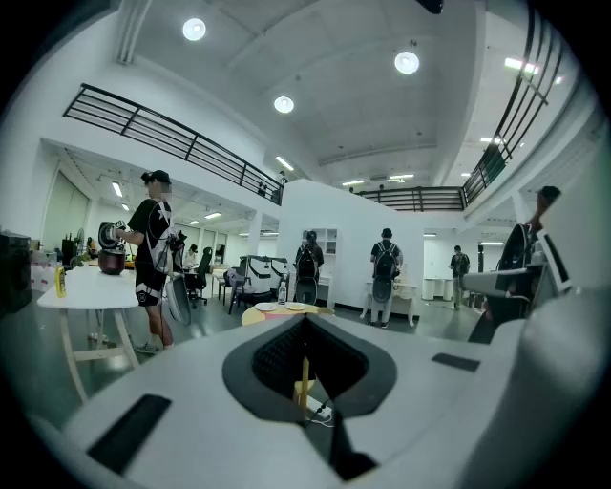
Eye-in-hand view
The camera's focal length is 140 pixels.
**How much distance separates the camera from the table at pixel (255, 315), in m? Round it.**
0.8 m

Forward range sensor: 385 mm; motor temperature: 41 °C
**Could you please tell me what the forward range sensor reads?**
385 mm

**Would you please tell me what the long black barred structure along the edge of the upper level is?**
A railing

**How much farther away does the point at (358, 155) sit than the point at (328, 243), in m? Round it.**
1.9 m

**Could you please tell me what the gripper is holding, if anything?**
The gripper doesn't appear to be holding anything.

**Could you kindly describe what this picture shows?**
A fisheye view of a bright, white two-level indoor workspace with tables, chairs and several people standing around, some of them wearing backpacks.

